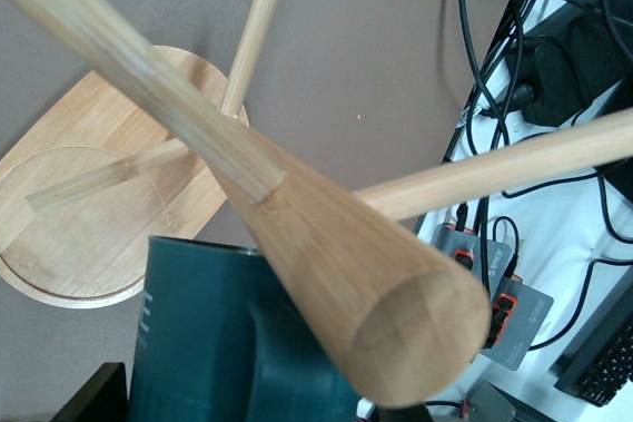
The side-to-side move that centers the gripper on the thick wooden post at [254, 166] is 0.5 cm to the right.
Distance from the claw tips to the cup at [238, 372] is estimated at 6.7 cm.
